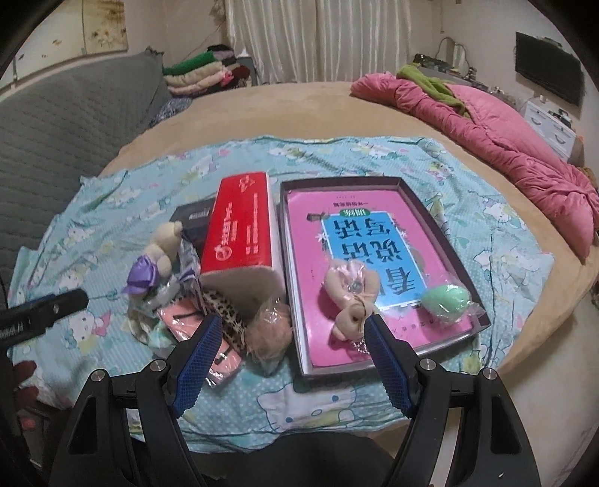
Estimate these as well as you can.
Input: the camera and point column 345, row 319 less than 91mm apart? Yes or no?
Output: no
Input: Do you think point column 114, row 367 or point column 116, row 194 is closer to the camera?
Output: point column 114, row 367
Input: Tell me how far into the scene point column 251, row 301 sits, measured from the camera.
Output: It's roughly 232mm from the lens.
